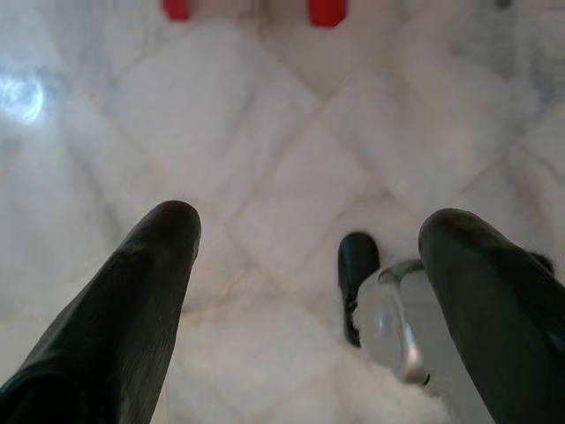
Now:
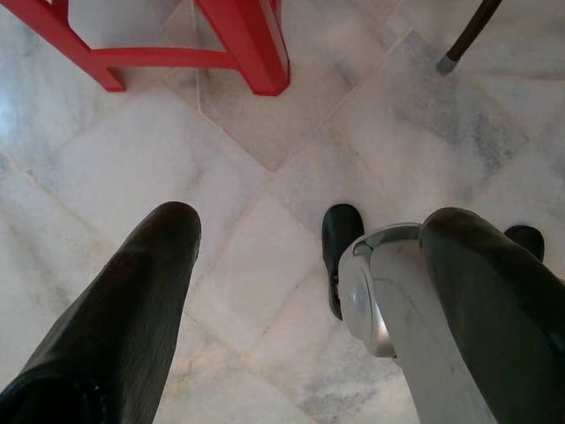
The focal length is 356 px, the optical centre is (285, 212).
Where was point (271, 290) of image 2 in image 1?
[315, 216]
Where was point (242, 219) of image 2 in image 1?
[291, 145]
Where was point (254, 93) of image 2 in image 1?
[311, 24]
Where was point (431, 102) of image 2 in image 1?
[487, 36]
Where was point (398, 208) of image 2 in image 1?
[448, 140]
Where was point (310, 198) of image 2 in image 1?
[359, 127]
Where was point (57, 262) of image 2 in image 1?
[110, 181]
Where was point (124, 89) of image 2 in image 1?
[187, 18]
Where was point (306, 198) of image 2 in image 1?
[356, 127]
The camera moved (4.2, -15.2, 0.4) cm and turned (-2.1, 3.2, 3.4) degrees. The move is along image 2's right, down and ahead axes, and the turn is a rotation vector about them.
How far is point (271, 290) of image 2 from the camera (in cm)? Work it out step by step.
In image 1: (315, 216)
Lens distortion: small
Without the rotation = (315, 216) rotated by (2.1, -3.2, -3.4) degrees = (295, 202)
Shift in y = 202 - 290 = -88 px
Pixels from centre = 202 - 212 = -10 px
Depth = (focal length · move down - pixels from centre · move ahead) / shift = (356 · (-15.2) - (-10) · 0.4) / (-88) = (-5411.2 - (-4)) / (-88) = -5407.2 / (-88) = 61.4 cm
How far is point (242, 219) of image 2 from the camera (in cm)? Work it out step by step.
In image 1: (291, 145)
Lens distortion: small
Without the rotation = (291, 145) rotated by (2.1, -3.2, -3.4) degrees = (267, 132)
Shift in y = 132 - 219 = -87 px
Pixels from centre = 132 - 212 = -80 px
Depth = (focal length · move down - pixels from centre · move ahead) / shift = (356 · (-15.2) - (-80) · 0.4) / (-87) = (-5411.2 - (-32)) / (-87) = -5379.2 / (-87) = 61.8 cm
